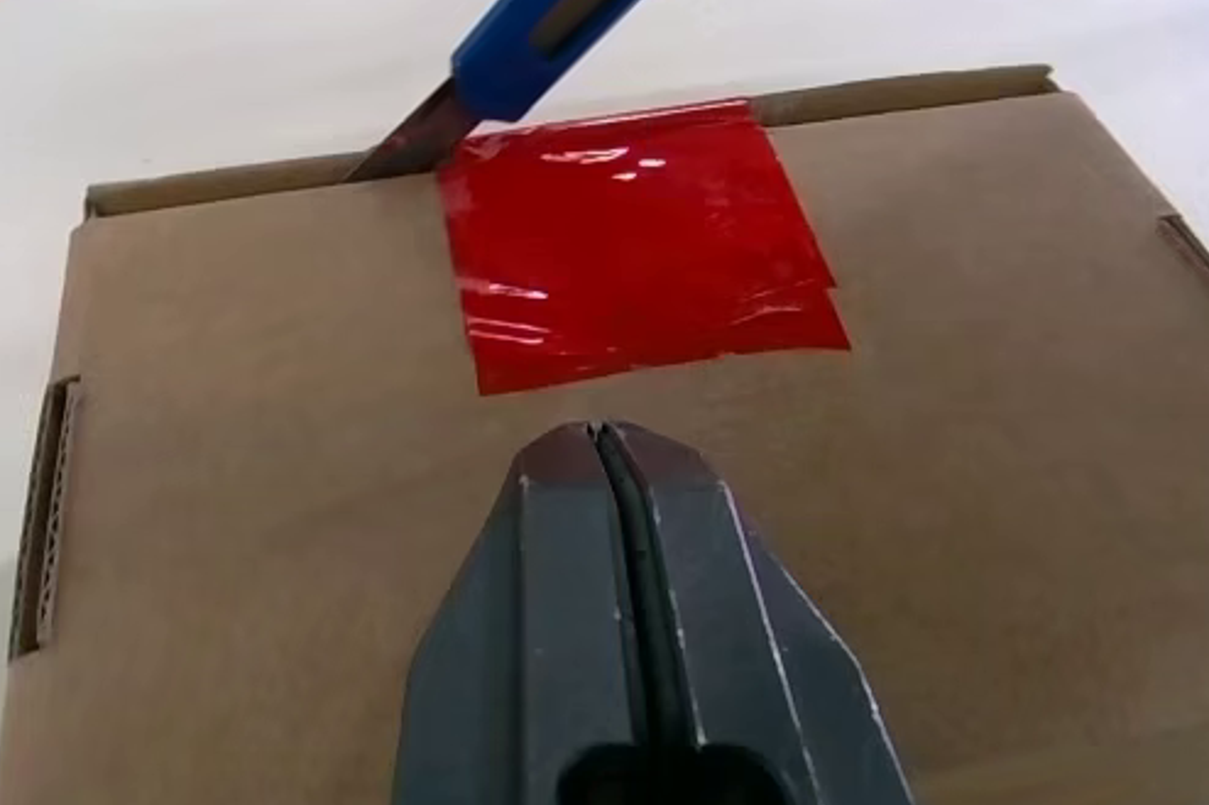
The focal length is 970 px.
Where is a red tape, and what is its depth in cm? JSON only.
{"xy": [639, 241], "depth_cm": 12.7}
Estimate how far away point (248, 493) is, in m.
0.11
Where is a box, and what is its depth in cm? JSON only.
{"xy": [1036, 493], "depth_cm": 10.5}
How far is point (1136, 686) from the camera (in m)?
0.09
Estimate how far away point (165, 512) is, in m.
0.10
